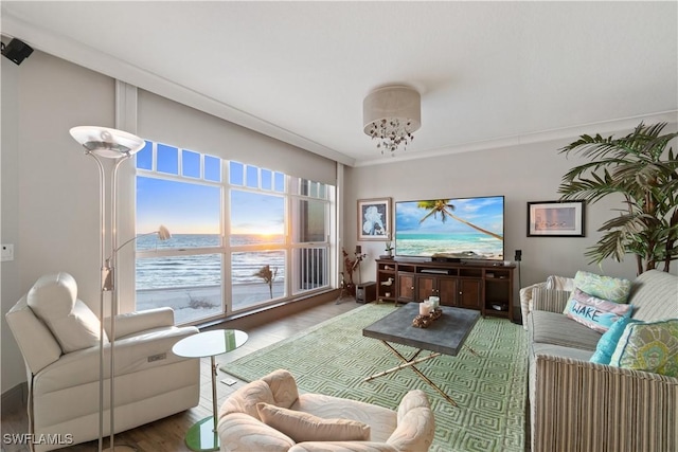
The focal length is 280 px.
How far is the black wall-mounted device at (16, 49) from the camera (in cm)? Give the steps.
Edge pixels: (0, 42), (26, 59)
Physical size ≈ 21.7 cm
Apparent size = √((26 − 0)² + (59 − 42)²) = 31 px
Distance from the camera = focal length × physical size ÷ apparent size = 280 × 21.7 ÷ 31 = 196.0 cm
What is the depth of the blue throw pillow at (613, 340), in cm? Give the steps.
Edge pixels: (627, 317), (596, 363)
Physical size ≈ 29.7 cm
Apparent size = √((627 − 596)² + (363 − 317)²) = 55 px
Distance from the camera = focal length × physical size ÷ apparent size = 280 × 29.7 ÷ 55 = 151.2 cm
